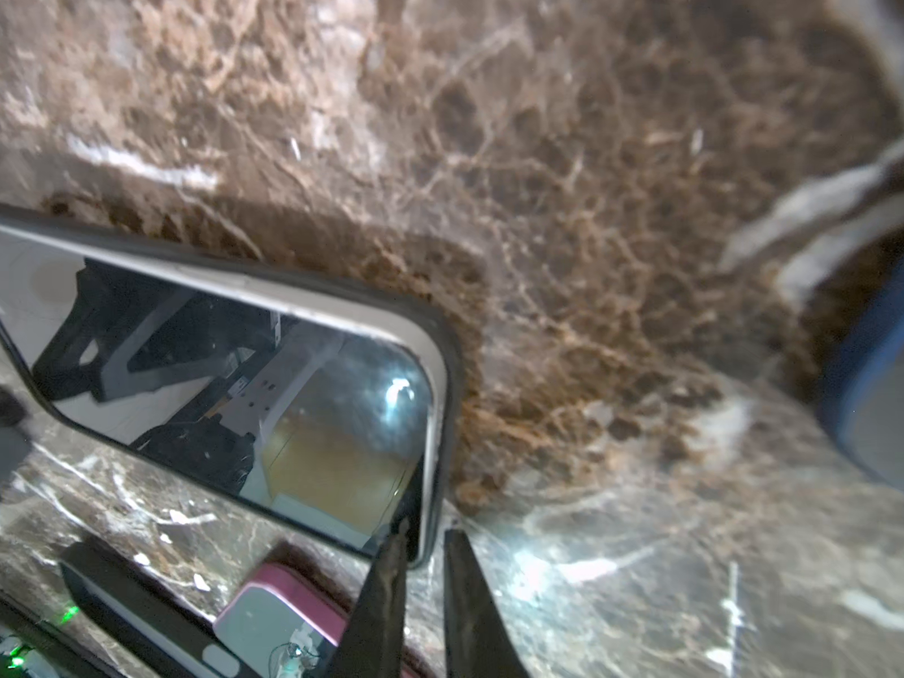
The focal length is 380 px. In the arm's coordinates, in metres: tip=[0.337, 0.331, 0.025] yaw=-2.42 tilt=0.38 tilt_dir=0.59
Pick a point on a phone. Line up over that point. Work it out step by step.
Phone: at (279, 625)
Where the gripper would land: (421, 551)
Error right in the image ≈ -0.054 m
Error up in the image ≈ -0.059 m
Image right, in the arm's axes = (cos(yaw), sin(yaw)) = (cos(-2.42), sin(-2.42)) = (-0.751, -0.661)
Image up, in the arm's axes = (-sin(yaw), cos(yaw)) = (0.661, -0.751)
Move = error right × image right + error up × image up = -0.054 × (-0.751, -0.661) + (-0.059) × (0.661, -0.751) = (0.002, 0.080) m
Goal = tip + move = (0.337, 0.331) + (0.002, 0.080) = (0.339, 0.411) m
Distance to move = √(0.002² + 0.080²) = 0.080 m
Lined up before the move (within 0.02 m)? 0.080 ≥ 0.02, so no
